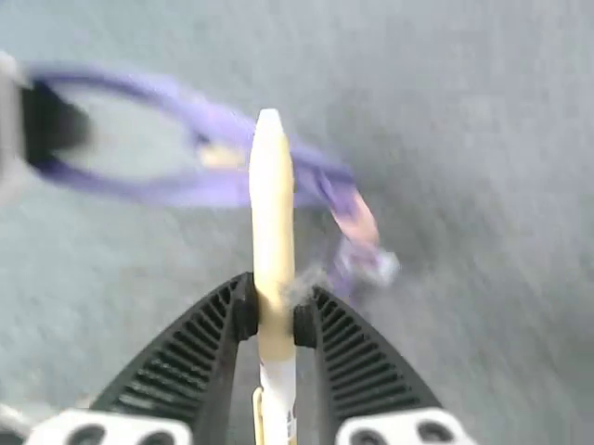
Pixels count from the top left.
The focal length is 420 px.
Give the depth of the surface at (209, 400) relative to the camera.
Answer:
around 85 mm
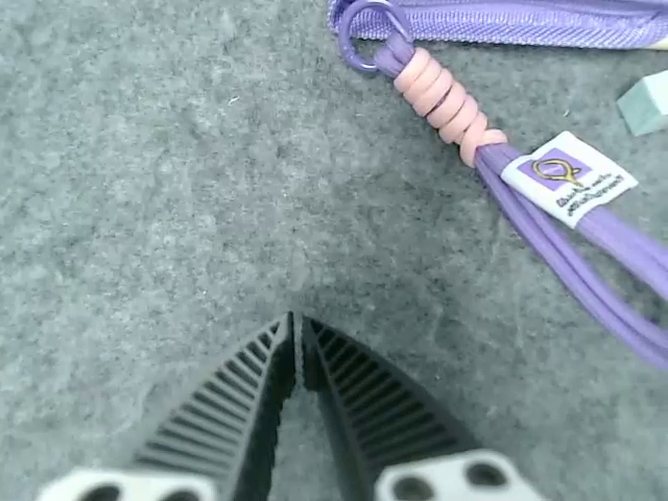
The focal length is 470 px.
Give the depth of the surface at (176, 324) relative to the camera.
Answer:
around 150 mm
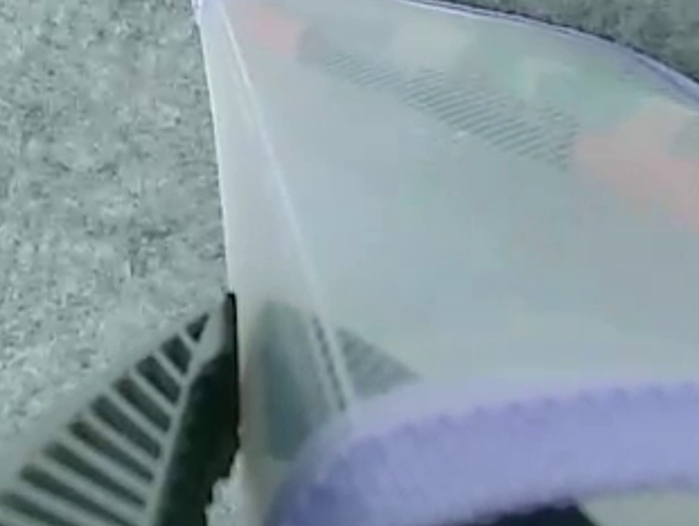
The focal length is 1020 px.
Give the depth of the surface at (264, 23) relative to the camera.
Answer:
around 228 mm
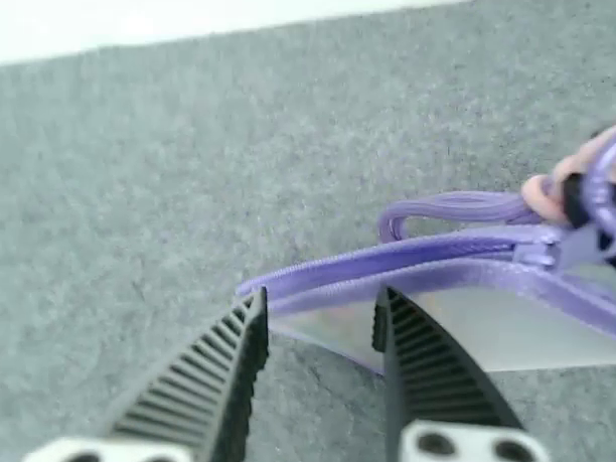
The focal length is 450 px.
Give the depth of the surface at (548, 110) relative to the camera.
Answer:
around 428 mm
